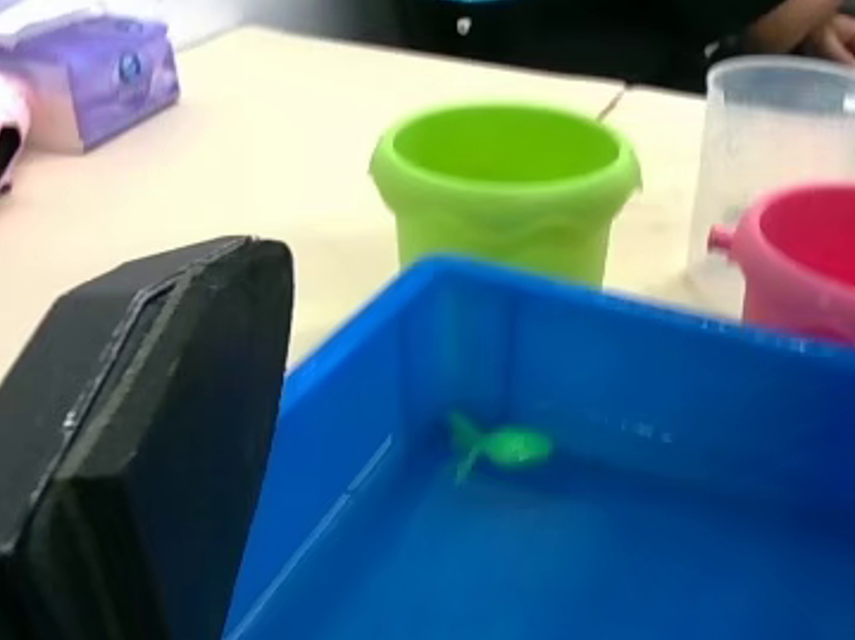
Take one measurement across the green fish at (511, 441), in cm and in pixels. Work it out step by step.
Actual size ~ 3.6 cm
Endpoints: (457, 448), (549, 437)
Apparent size = sqrt((549 - 457)**2 + (448 - 437)**2) = 93 px
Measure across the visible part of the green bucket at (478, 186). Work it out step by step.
Actual size ~ 10.8 cm
Endpoints: (372, 176), (625, 201)
Apparent size = sqrt((625 - 372)**2 + (201 - 176)**2) = 254 px
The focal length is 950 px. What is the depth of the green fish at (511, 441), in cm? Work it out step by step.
Distance from the camera = focal length * actual size / apparent size = 950 * 3.6 / 93 = 36.8 cm
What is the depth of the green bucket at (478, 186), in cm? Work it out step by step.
Distance from the camera = focal length * actual size / apparent size = 950 * 10.8 / 254 = 40.4 cm
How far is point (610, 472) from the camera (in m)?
0.348
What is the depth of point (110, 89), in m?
0.656
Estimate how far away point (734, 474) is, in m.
0.329
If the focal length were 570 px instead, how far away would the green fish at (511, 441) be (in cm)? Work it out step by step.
Distance from the camera = focal length * actual size / apparent size = 570 * 3.6 / 93 = 22.1 cm
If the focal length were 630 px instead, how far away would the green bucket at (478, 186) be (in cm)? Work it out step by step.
Distance from the camera = focal length * actual size / apparent size = 630 * 10.8 / 254 = 26.8 cm
